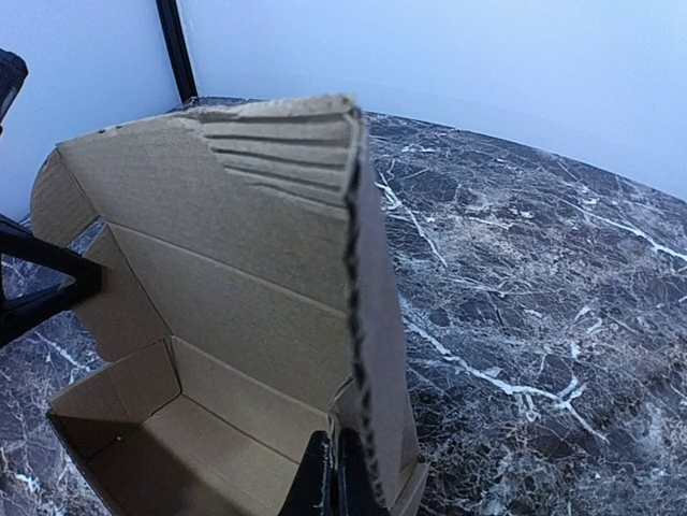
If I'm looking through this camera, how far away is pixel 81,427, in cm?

Around 16.9 cm.

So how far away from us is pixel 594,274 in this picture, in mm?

Around 287 mm.

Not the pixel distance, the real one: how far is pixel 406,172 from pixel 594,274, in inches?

Around 9.3 in.

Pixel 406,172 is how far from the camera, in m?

Around 0.414 m.

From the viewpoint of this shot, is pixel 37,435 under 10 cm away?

Nope.

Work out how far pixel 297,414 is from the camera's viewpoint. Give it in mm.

Around 173 mm.

